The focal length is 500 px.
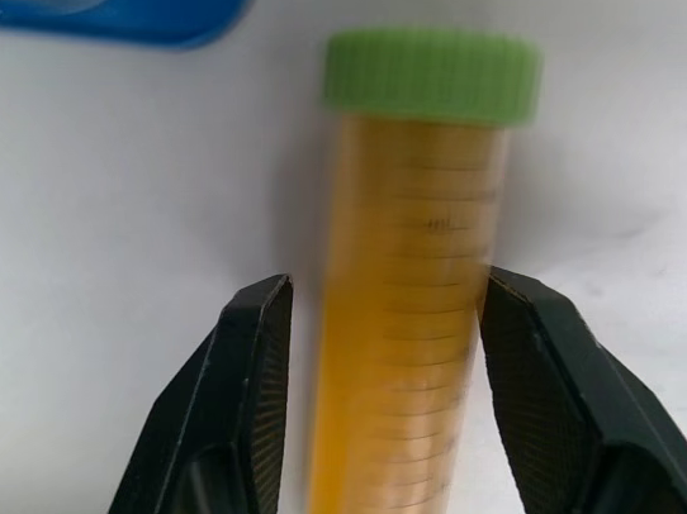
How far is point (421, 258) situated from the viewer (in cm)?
8.2

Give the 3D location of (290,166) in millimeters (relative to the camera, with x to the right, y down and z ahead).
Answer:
(-10, -18, 99)

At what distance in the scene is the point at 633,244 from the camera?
10.4cm

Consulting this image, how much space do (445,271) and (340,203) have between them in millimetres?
21

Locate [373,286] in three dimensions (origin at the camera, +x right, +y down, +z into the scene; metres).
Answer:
(0.005, 0.005, 0.085)

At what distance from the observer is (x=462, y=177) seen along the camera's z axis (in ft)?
0.26

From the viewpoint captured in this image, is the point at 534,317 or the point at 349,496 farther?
the point at 349,496

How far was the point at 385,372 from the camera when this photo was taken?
90 millimetres

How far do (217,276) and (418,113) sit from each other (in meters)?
0.06

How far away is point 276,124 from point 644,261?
0.265ft

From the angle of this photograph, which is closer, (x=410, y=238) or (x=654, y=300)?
(x=410, y=238)

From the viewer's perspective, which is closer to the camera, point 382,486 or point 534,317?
point 534,317

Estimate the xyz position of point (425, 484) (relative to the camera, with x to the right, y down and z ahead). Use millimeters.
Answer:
(16, 44, 99)

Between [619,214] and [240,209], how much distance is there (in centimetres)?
7.7

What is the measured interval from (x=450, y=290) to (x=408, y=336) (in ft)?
0.04

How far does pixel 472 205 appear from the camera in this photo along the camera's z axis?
8.2cm

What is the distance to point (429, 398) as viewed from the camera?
0.302ft

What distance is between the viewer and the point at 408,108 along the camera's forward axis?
0.07 meters

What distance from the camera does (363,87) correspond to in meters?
0.08

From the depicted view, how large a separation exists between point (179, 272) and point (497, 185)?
6.9 centimetres

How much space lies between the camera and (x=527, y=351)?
73 mm
